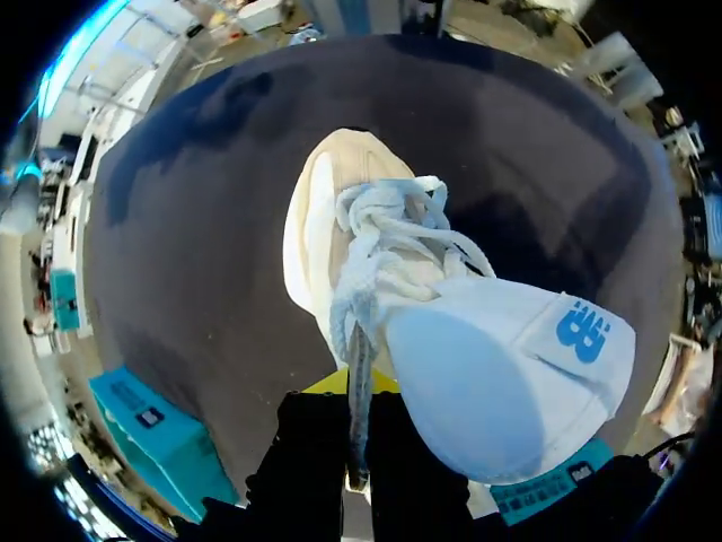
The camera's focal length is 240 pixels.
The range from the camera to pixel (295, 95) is 24 cm.
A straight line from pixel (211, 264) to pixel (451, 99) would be 36 cm long.
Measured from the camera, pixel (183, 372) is 30 cm away.
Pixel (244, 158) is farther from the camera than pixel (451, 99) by 5 cm.
